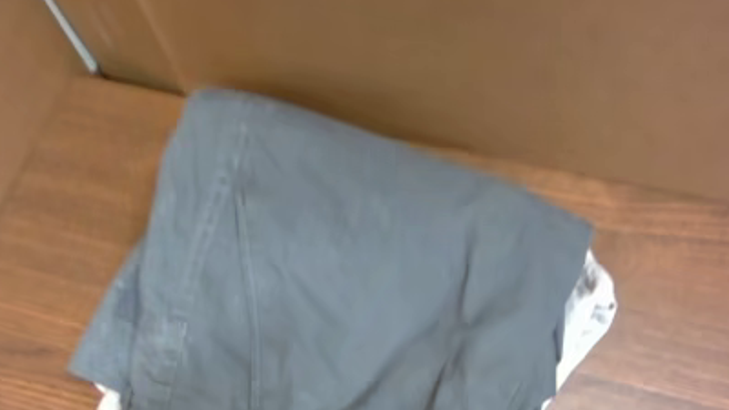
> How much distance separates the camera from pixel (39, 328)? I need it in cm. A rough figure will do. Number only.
44
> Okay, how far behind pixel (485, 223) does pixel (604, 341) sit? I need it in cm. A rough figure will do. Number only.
7
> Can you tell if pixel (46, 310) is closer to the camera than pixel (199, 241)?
No.
